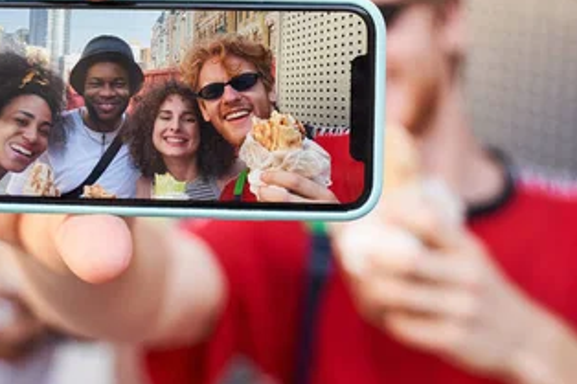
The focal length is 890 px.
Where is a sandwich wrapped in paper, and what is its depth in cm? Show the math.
Location: (394, 193)
Edges: (351, 271), (419, 157)
Apparent size = sqrt((419 - 351)^2 + (271 - 157)^2) = 133 px
True size: about 11.6 cm
Depth = focal length * true size / apparent size = 890 * 11.6 / 133 = 77.6 cm
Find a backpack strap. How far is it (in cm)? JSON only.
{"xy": [311, 307], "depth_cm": 84.8}
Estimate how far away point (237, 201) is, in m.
0.530
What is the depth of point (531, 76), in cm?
117.1
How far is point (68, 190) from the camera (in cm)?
53.1
